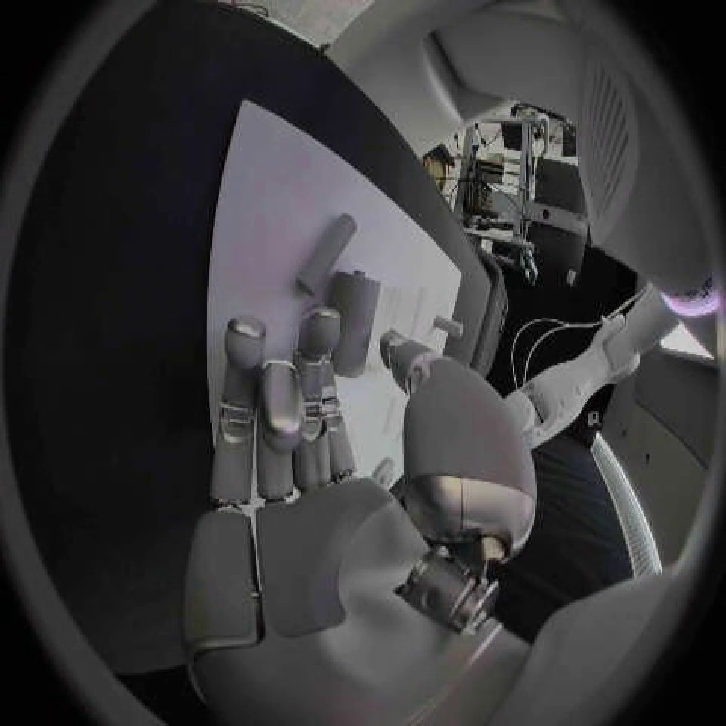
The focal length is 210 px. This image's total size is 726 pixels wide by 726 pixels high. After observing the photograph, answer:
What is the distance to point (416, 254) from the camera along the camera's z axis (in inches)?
8.37

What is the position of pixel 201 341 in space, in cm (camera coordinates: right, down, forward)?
(-8.9, -1.0, 9.6)

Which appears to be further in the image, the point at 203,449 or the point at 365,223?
the point at 365,223

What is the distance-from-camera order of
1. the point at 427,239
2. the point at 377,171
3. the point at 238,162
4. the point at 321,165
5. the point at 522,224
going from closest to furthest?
1. the point at 238,162
2. the point at 321,165
3. the point at 377,171
4. the point at 427,239
5. the point at 522,224

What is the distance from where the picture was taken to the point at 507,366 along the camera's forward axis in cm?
209.2

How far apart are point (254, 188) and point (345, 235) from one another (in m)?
0.061

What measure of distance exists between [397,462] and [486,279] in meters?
0.519

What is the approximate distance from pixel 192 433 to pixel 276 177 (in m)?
0.137

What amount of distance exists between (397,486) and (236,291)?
47.2cm

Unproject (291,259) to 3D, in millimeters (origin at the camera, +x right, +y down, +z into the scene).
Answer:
(-42, -52, 118)

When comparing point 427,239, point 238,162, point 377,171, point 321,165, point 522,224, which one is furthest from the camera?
point 522,224

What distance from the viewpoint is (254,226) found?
96 millimetres

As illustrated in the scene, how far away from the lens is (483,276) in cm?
50.8

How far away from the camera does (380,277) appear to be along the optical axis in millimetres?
180

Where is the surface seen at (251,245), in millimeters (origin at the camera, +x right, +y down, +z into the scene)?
(-60, -53, 99)

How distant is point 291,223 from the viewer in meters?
0.110

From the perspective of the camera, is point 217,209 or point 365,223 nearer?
point 217,209

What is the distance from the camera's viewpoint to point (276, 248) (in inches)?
4.30

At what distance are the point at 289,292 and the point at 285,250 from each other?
0.022 m

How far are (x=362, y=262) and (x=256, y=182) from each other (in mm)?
95

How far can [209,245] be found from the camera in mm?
84

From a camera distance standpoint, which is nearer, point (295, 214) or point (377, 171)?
point (295, 214)

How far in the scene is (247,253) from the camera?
99 millimetres
